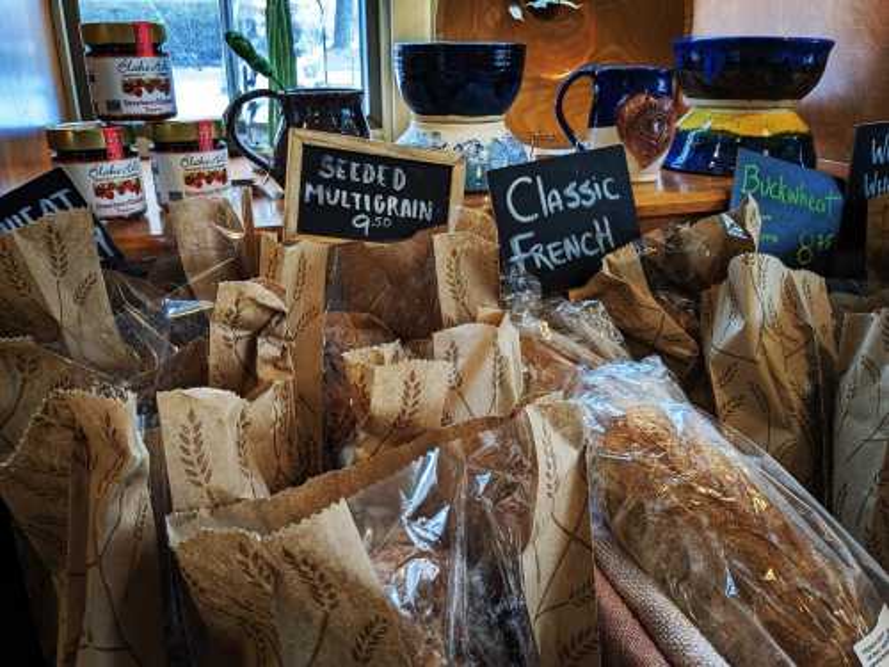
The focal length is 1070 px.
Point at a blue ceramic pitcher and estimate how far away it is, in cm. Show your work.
Pixel: (626, 112)
Opposite edges: (578, 68), (665, 152)
Span in pixels = √((665 − 578)² + (152 − 68)²) = 121 px
Real span ≈ 12.1 cm
Depth = focal length × real span ÷ span in pixels = 1070 × 12.1 ÷ 121 = 107.0 cm
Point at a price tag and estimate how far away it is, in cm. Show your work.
Pixel: (367, 187)
Opposite edges: (287, 185), (461, 192)
Span in pixels = √((461 − 287)² + (192 − 185)²) = 174 px
Real span ≈ 14.8 cm
Depth = focal length × real span ÷ span in pixels = 1070 × 14.8 ÷ 174 = 91.0 cm
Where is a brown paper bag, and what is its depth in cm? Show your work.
Pixel: (774, 361)
Opposite edges: (751, 255), (816, 495)
Span in pixels = √((816 − 751)² + (495 − 255)²) = 249 px
Real span ≈ 21.5 cm
Depth = focal length × real span ÷ span in pixels = 1070 × 21.5 ÷ 249 = 92.4 cm
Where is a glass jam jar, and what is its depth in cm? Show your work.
Pixel: (128, 72)
Opposite edges: (107, 24), (152, 120)
Span in pixels = √((152 − 107)² + (120 − 24)²) = 106 px
Real span ≈ 9.6 cm
Depth = focal length × real span ÷ span in pixels = 1070 × 9.6 ÷ 106 = 96.9 cm
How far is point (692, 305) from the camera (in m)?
0.984
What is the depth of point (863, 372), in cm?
91.0
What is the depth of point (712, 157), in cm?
114.1
